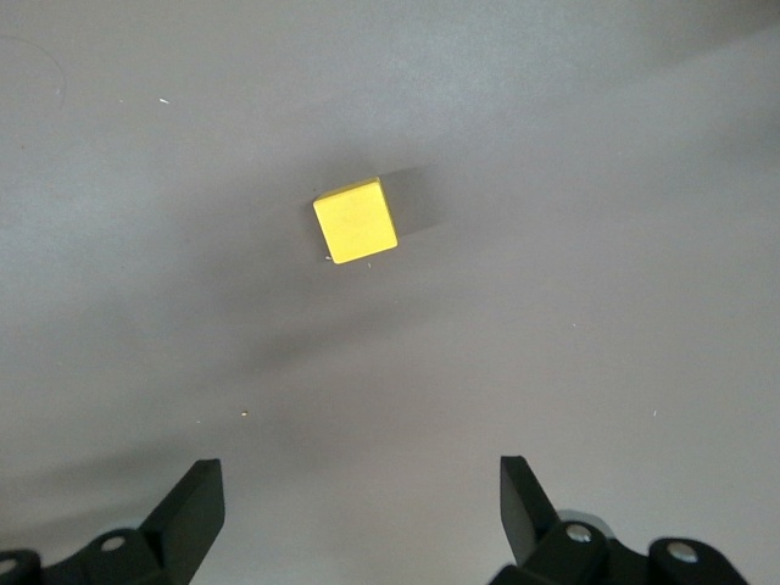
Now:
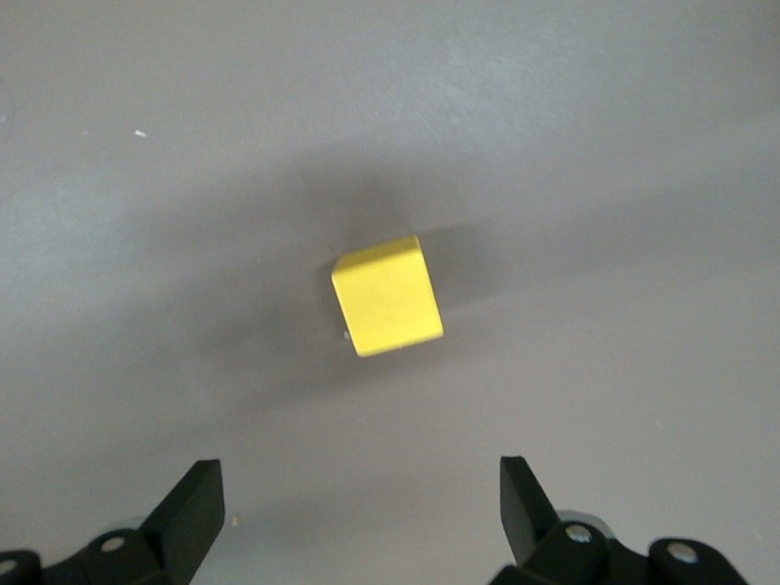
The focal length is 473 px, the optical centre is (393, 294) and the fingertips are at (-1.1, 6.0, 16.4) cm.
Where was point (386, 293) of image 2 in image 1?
[355, 216]
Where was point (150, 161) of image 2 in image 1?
[171, 122]
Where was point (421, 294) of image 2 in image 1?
[380, 216]
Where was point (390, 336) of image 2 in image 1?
[358, 248]
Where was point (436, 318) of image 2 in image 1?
[392, 234]
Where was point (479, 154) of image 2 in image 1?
[424, 112]
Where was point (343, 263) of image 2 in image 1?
[321, 197]
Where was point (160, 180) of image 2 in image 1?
[179, 137]
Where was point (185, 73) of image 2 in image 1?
[198, 54]
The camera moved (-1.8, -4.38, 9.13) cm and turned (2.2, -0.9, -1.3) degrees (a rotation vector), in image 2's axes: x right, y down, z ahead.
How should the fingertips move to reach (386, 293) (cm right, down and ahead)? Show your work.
Same point in image 1: (355, 216)
Lens distortion: small
Without the rotation = (355, 216) rotated by (-2.2, 0.9, 1.3) degrees = (364, 234)
Parallax in y = 234 - 293 = -59 px
Pixels from centre = 234 - 294 = -60 px
Depth = (focal length * move down - pixels from centre * move ahead) / parallax = (473 * (-4.38) - (-60) * 9.13) / (-59) = (-2071.74 - (-547.8)) / (-59) = -1523.94 / (-59) = 25.8 cm
Right of the camera = (x - centre x) * depth / focal length = (386 - 393) * 25.8 / 473 = -0.4 cm
Down from the camera = (y - centre y) * depth / focal length = (293 - 294) * 25.8 / 473 = -0.1 cm
Offset = (right, down, depth) - fingertips = (-0.4, -0.1, 25.8) - (-1.1, 6.0, 16.4) = (0.7, -6.1, 9.4) cm
If I closed now, would that point be between the fingertips? no
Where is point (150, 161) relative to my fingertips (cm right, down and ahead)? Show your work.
Same point in image 1: (171, 122)
Lens distortion: small
Without the rotation = (171, 122) rotated by (-2.2, 0.9, 1.3) degrees = (187, 139)
Parallax in x = 187 - 150 = 37 px
Pixels from centre = 187 - 393 = -206 px
Depth = (focal length * move right - pixels from centre * move ahead) / parallax = (473 * (-1.8) - (-206) * 9.13) / 37 = (-851.4 - (-1880.78)) / 37 = 1029.38 / 37 = 27.8 cm
Right of the camera = (x - centre x) * depth / focal length = (150 - 393) * 27.8 / 473 = -14.3 cm
Down from the camera = (y - centre y) * depth / focal length = (161 - 294) * 27.8 / 473 = -7.8 cm
Offset = (right, down, depth) - fingertips = (-14.3, -7.8, 27.8) - (-1.1, 6.0, 16.4) = (-13.2, -13.8, 11.4) cm
If I closed now, would that point be between the fingertips? no
